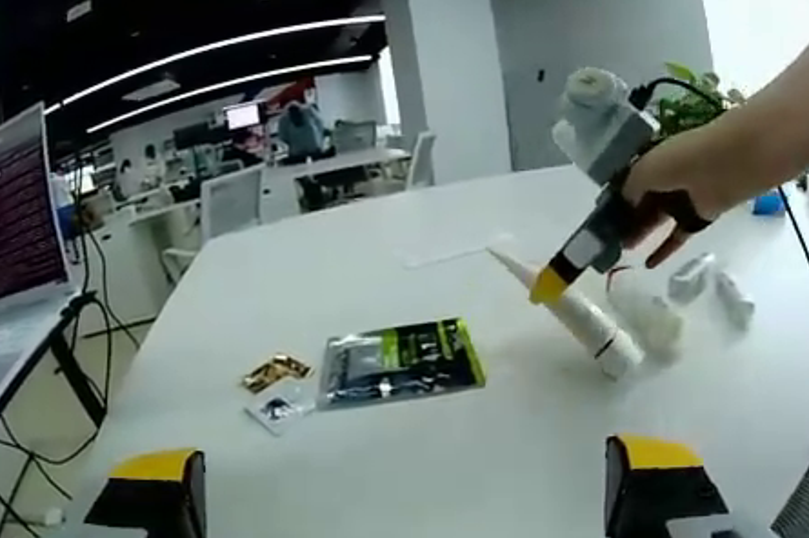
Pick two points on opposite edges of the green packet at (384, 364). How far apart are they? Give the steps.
True span ~ 15.9 cm
Opposite edges: (321, 374), (474, 351)
Span in the image = sqrt((474 - 321)**2 + (374 - 351)**2) = 155 px
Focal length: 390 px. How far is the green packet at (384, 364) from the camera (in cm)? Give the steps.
Distance from the camera = focal length * true span / span in the image = 390 * 15.9 / 155 = 40.0 cm
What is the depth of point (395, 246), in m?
0.72
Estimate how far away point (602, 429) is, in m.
0.26
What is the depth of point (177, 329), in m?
0.53
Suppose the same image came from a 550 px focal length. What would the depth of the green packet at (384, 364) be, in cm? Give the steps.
Distance from the camera = focal length * true span / span in the image = 550 * 15.9 / 155 = 56.4 cm
